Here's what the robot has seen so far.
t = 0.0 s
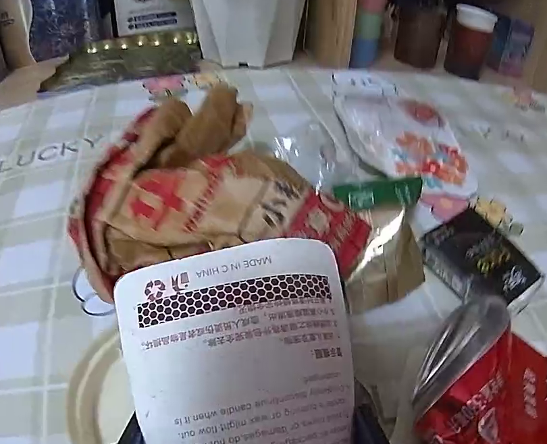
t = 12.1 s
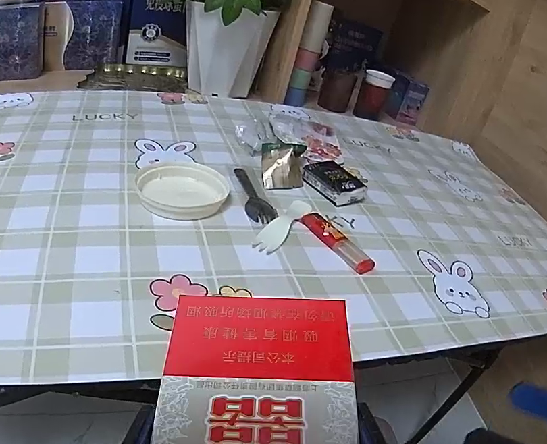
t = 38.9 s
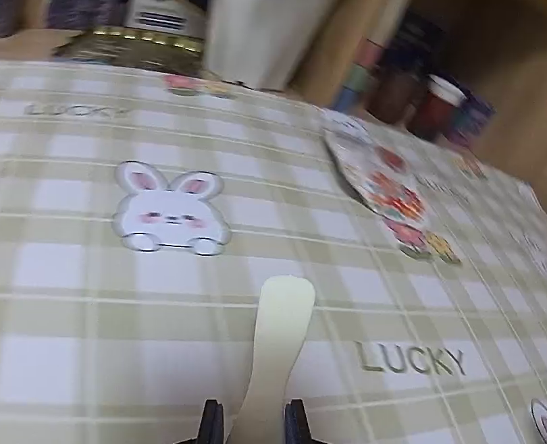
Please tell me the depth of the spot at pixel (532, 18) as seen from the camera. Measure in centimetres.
65.8
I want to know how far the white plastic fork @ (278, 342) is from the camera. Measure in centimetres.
14.7
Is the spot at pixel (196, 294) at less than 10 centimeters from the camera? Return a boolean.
False
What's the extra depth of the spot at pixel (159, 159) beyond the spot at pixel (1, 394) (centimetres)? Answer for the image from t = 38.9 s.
17.1
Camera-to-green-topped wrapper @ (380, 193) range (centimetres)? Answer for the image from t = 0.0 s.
21.7
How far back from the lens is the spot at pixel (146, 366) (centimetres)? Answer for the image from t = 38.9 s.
17.0
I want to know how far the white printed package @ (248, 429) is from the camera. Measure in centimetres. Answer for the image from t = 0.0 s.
9.2
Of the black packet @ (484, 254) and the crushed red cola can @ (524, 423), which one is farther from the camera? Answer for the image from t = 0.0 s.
black packet
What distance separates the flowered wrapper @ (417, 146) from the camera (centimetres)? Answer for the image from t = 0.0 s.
32.1
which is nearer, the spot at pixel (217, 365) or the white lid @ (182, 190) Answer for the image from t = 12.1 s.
spot at pixel (217, 365)
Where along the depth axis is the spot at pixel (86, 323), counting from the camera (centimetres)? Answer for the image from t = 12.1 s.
24.6
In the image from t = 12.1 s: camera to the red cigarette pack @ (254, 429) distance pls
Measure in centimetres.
9.8
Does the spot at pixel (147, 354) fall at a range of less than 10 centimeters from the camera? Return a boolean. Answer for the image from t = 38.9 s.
False
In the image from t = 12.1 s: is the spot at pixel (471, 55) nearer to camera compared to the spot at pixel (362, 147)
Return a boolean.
False
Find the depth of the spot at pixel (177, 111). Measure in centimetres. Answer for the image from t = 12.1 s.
59.6
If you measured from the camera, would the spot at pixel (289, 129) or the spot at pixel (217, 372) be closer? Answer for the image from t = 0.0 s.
spot at pixel (217, 372)
